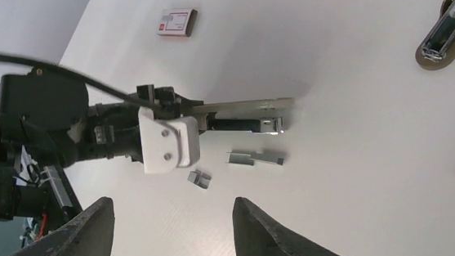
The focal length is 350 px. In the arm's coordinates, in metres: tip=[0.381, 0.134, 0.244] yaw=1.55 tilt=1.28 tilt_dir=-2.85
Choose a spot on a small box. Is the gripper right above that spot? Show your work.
Small box: pixel (177, 20)
Going straight down, the gripper lands at: (361, 229)
Gap right in the picture ≈ -0.210 m
Gap up in the picture ≈ 0.316 m
Picture right, in the arm's axes = (cos(yaw), sin(yaw)) = (cos(1.55), sin(1.55)) = (0.021, 1.000)
Picture up, in the arm's axes = (-sin(yaw), cos(yaw)) = (-1.000, 0.021)
Move = gap right × picture right + gap up × picture up = -0.210 × (0.021, 1.000) + 0.316 × (-1.000, 0.021) = (-0.320, -0.203) m
New position = tip + move = (0.381, 0.134) + (-0.320, -0.203) = (0.061, -0.069) m
Distance to move = √((-0.320)² + (-0.203)²) = 0.379 m
Lined up (within 0.02 m)? 0.379 ≥ 0.02, so no
